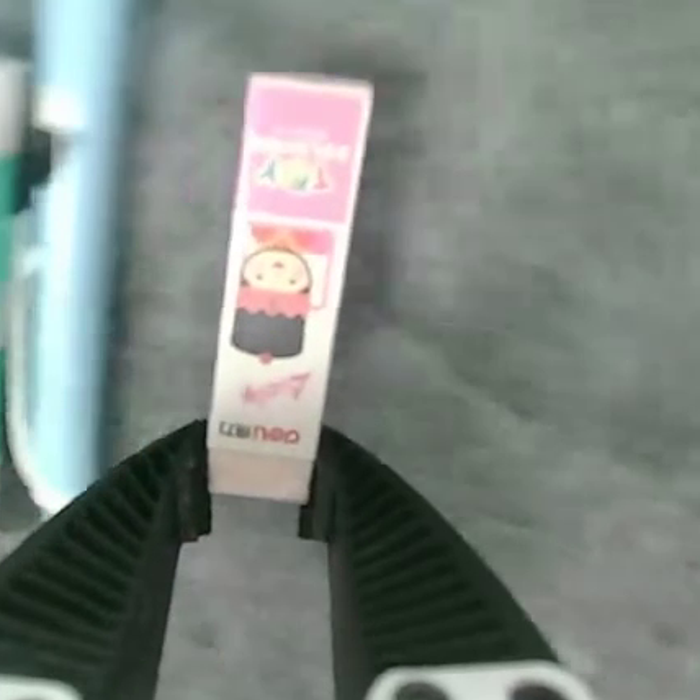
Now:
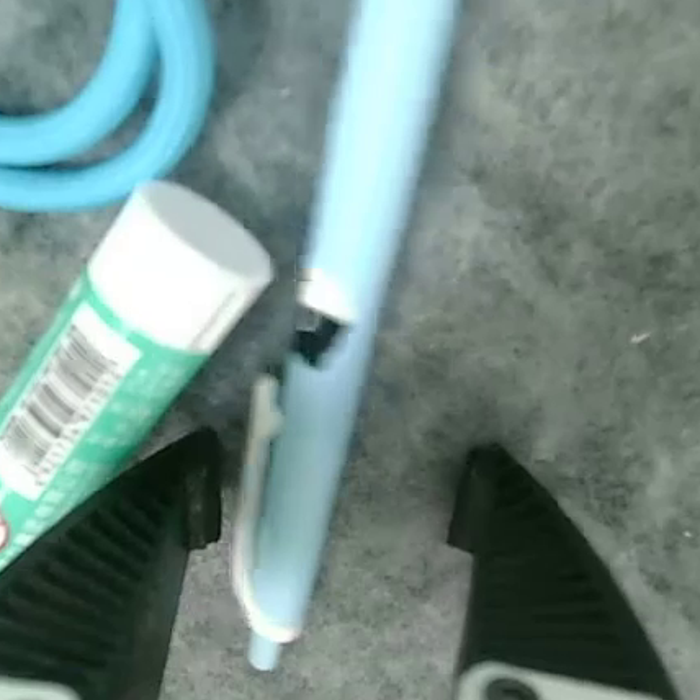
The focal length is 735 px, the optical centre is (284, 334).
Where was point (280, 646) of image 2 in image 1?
hidden
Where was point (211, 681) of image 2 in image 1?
hidden
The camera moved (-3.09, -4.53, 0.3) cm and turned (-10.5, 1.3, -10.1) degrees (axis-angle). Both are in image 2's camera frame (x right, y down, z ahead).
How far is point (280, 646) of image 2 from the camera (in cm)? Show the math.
Same point in image 1: hidden, so can't triangulate
Estimated depth ≈ 13.7 cm
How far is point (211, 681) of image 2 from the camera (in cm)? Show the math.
Same point in image 1: hidden, so can't triangulate
Estimated depth ≈ 14.3 cm
